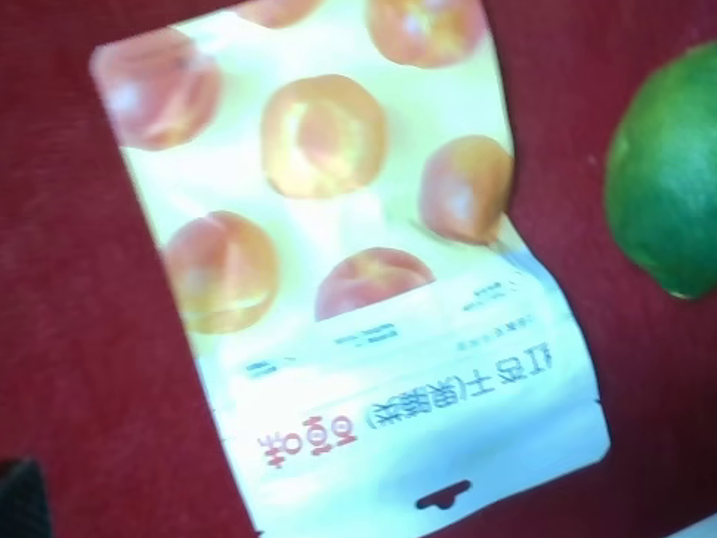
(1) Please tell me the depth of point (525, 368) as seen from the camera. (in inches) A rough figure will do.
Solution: Estimated at 13 inches.
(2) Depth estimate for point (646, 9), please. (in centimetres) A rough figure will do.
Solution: Close to 34 centimetres.
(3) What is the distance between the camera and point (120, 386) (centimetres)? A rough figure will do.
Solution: It's about 32 centimetres away.
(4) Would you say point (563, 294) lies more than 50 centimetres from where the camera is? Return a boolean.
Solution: false
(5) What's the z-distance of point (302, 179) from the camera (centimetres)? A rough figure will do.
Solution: Looks like 31 centimetres.
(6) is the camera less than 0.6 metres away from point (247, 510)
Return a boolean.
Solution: true
